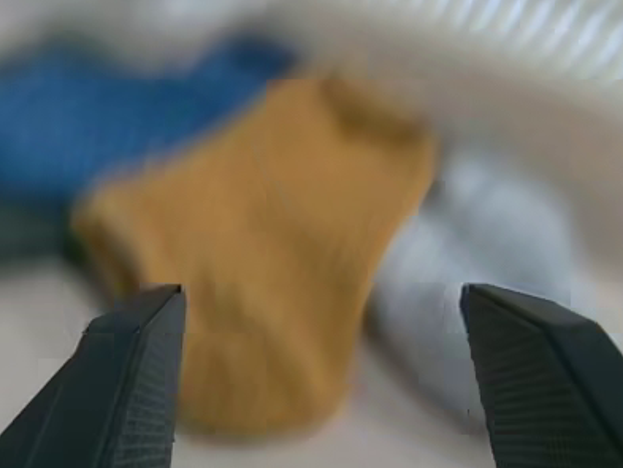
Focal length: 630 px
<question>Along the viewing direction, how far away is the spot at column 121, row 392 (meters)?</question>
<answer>0.07 m.</answer>
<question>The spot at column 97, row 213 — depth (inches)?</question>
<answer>7 in.</answer>
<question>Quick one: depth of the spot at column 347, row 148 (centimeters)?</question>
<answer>26 cm.</answer>
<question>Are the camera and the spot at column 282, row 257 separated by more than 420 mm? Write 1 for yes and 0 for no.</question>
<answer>0</answer>
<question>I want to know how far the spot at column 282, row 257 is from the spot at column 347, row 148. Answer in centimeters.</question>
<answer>8 cm.</answer>
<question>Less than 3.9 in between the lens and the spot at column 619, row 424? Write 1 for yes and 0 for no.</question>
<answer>1</answer>
